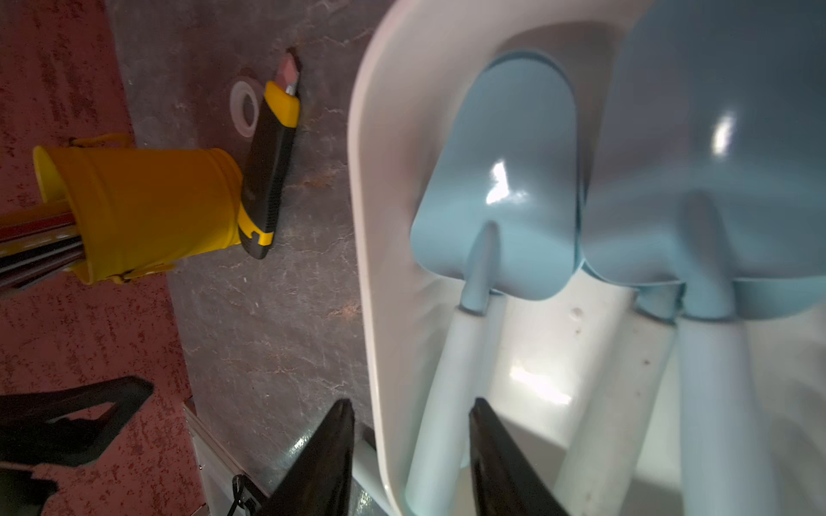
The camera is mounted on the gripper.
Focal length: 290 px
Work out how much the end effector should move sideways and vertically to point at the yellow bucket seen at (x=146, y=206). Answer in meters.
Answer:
0.202 metres to the left / 0.018 metres up
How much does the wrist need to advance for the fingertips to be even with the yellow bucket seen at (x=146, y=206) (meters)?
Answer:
approx. 0.149 metres
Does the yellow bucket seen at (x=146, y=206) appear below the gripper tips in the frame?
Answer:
no
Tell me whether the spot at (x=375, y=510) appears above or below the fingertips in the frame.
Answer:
below
